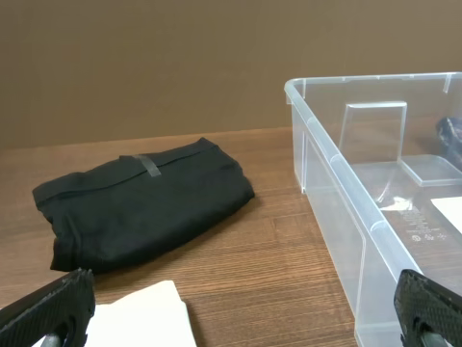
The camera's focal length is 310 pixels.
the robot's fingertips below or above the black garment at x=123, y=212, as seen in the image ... below
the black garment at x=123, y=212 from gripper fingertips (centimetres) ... 28.3
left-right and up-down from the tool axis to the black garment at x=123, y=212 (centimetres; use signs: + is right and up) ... [-13.6, -11.7]
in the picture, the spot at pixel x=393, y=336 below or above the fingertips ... below
